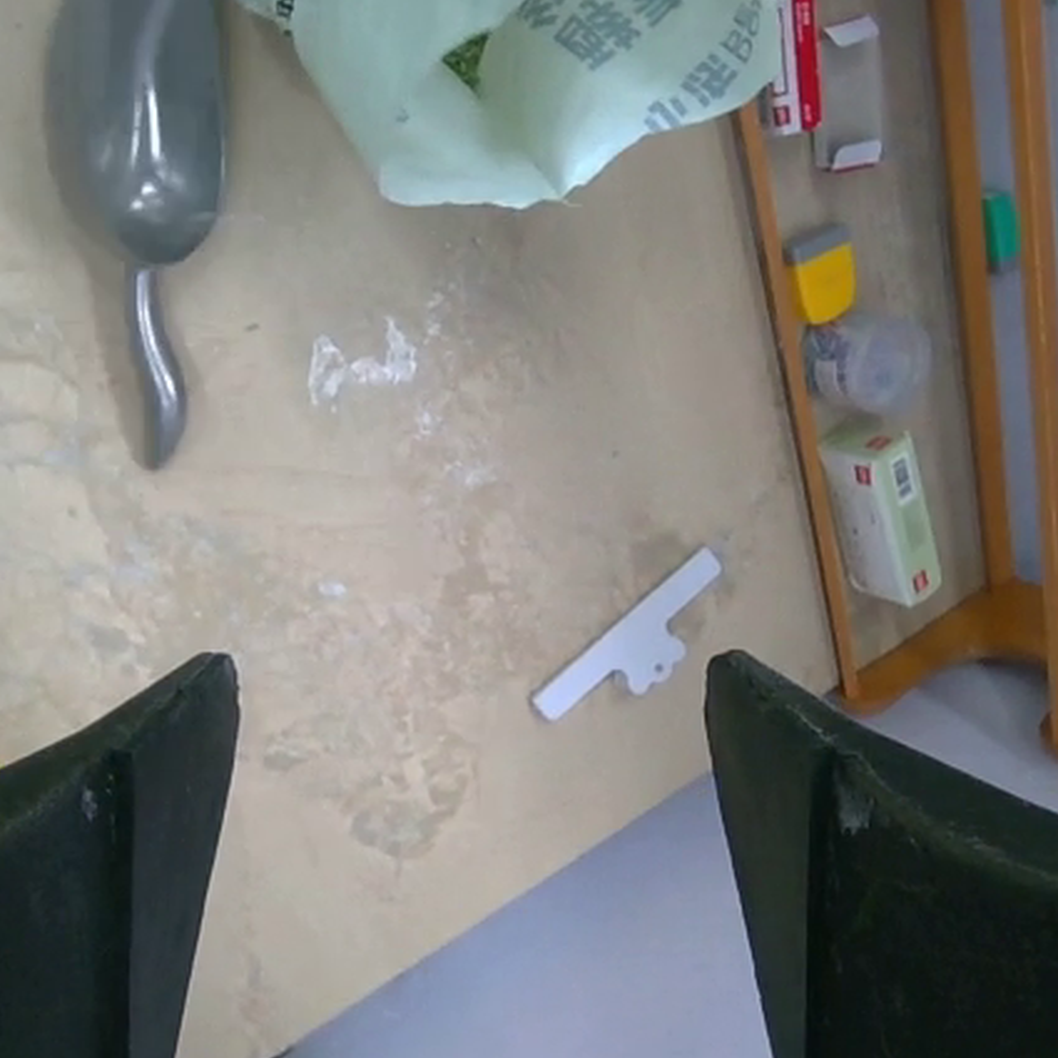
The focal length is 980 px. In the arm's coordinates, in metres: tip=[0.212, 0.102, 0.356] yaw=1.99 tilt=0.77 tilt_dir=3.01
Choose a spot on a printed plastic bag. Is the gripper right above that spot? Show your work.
Printed plastic bag: pixel (608, 51)
Where the gripper would land: (131, 427)
Offset right in the picture: about 0.138 m
Offset up in the picture: about 0.136 m
Picture right, in the arm's axes = (cos(yaw), sin(yaw)) = (cos(1.99), sin(1.99)) = (-0.407, 0.913)
Picture up, in the arm's axes = (-sin(yaw), cos(yaw)) = (-0.913, -0.407)
Move = offset right * picture right + offset up * picture up = 0.138 * (-0.407, 0.913) + 0.136 * (-0.913, -0.407) = (-0.180, 0.071) m
Target = tip + move = (0.212, 0.102) + (-0.180, 0.071) = (0.032, 0.173) m
Distance to move = sqrt((-0.180)^2 + 0.071^2) = 0.193 m
Lined up (within 0.02 m)? 0.193 >= 0.02, so no
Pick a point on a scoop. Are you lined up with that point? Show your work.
Scoop: pixel (140, 53)
Where the gripper would land: (131, 427)
Offset right in the picture: about 0.013 m
Offset up in the picture: about 0.154 m
Picture right, in the arm's axes = (cos(yaw), sin(yaw)) = (cos(1.99), sin(1.99)) = (-0.407, 0.913)
Picture up, in the arm's axes = (-sin(yaw), cos(yaw)) = (-0.913, -0.407)
Move = offset right * picture right + offset up * picture up = 0.013 * (-0.407, 0.913) + 0.154 * (-0.913, -0.407) = (-0.146, -0.051) m
Target = tip + move = (0.212, 0.102) + (-0.146, -0.051) = (0.066, 0.051) m
Distance to move = sqrt((-0.146)^2 + (-0.051)^2) = 0.155 m
Lined up (within 0.02 m)? 0.155 >= 0.02, so no
